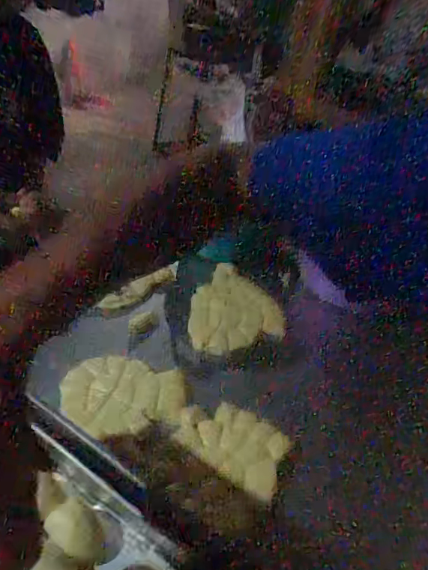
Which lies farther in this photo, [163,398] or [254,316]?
[254,316]

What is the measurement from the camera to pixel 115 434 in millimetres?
649

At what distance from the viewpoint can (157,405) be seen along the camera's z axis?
696mm

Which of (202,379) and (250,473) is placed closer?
(250,473)

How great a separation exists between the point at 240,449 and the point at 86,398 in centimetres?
24.1

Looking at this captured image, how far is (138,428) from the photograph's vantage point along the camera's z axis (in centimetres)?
66.2

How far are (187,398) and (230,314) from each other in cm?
20.2

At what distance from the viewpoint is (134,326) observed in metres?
0.80

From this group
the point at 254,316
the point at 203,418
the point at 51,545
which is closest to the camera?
the point at 51,545

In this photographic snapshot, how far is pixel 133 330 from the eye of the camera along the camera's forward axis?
2.650 ft

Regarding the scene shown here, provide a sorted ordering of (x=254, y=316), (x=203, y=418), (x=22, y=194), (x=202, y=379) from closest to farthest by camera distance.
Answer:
(x=22, y=194), (x=203, y=418), (x=202, y=379), (x=254, y=316)

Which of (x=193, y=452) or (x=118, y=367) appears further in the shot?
(x=118, y=367)

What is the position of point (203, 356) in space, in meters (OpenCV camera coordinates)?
(-0.018, 0.119, 0.787)

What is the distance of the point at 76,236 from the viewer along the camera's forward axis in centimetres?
41.5

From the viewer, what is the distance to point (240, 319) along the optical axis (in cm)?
84.4

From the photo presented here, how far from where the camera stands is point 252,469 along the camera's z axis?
0.62 m

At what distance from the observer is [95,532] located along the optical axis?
13.76 inches

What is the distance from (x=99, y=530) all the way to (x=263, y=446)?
13.14 inches

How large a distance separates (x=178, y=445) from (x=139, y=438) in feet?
0.18

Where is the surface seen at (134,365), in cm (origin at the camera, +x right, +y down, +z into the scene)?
(-12.7, 13.0, 75.3)

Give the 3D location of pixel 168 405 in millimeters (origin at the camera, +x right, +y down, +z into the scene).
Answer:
(-68, 180, 698)

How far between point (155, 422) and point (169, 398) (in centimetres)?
4.8

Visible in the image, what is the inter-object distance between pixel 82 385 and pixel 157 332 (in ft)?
0.52
